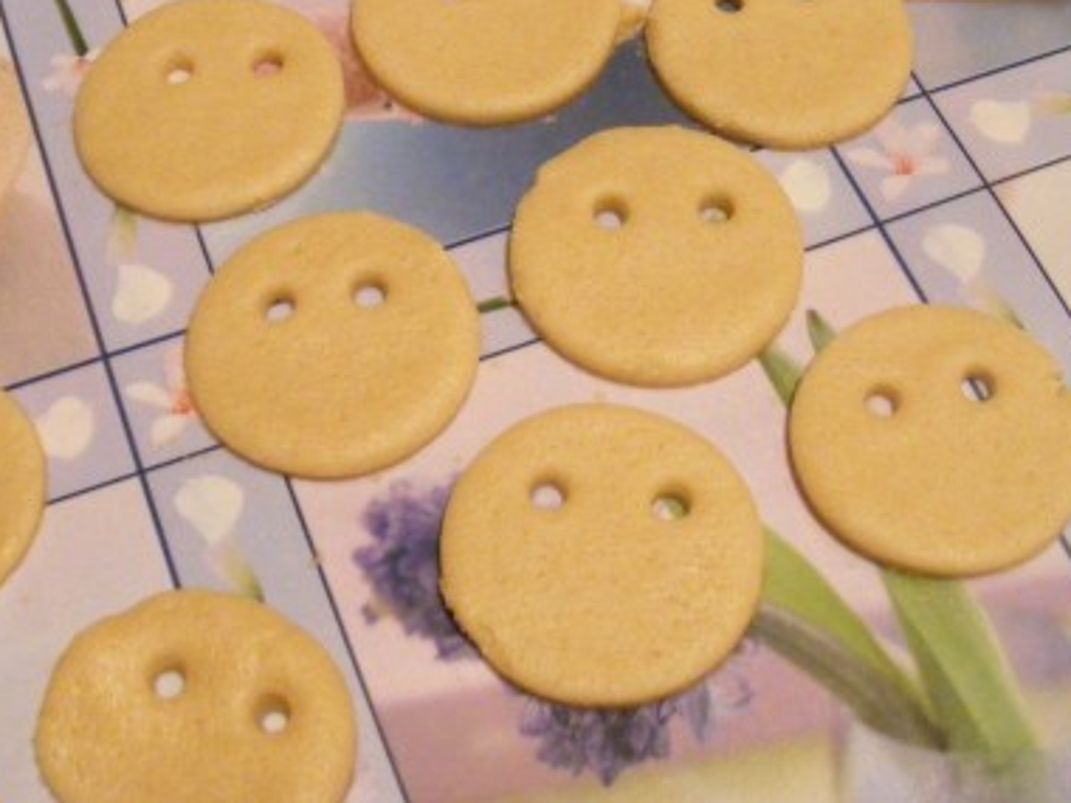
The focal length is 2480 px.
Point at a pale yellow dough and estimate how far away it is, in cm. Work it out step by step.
Pixel: (601, 556)
Endpoints: (441, 533), (762, 579)
Apparent size = √((762 - 441)² + (579 - 533)²) = 324 px
True size ≈ 6.0 cm
Distance = focal length × true size / apparent size = 2480 × 6.0 / 324 = 45.9 cm
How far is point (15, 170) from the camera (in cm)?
51.1
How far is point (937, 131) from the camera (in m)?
0.515
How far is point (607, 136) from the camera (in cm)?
50.9
